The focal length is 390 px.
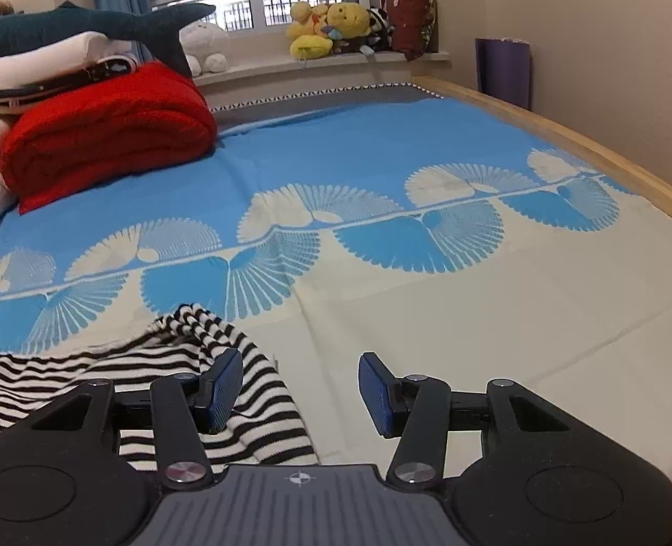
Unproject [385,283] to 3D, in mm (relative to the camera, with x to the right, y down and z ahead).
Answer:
(60, 12, 467)

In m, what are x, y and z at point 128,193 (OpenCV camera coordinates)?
(-0.460, -0.178, 0.769)

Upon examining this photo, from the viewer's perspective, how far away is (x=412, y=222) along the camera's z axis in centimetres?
58.0

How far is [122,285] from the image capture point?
49.4cm

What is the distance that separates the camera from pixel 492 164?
0.745 m

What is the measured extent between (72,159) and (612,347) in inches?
43.06

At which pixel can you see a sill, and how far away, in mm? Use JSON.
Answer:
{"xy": [305, 68], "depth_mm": 1309}

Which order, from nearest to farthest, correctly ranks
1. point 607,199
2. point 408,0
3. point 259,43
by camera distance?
point 607,199
point 408,0
point 259,43

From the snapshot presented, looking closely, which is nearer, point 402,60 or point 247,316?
point 247,316

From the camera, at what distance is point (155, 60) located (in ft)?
3.002

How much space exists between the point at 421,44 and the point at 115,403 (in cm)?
162.1

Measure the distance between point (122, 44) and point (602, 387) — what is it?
123.7 cm

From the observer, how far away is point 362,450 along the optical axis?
0.292 metres

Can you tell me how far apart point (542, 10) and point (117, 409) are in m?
1.545

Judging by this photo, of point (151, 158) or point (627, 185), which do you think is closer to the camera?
point (627, 185)

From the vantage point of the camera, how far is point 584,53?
0.928 meters

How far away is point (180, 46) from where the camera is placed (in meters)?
0.898

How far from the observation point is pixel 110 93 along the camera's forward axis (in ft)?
2.400
